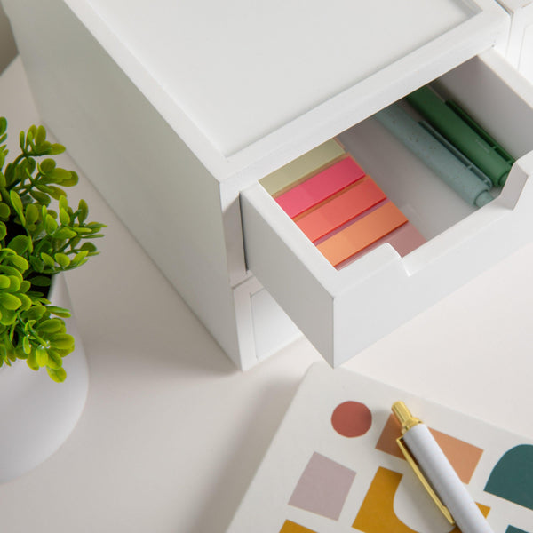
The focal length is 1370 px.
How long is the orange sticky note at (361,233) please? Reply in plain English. I'd guess 4.4 cm.
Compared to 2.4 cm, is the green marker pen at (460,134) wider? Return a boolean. false
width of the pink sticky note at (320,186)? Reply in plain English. About 1.2 cm across.
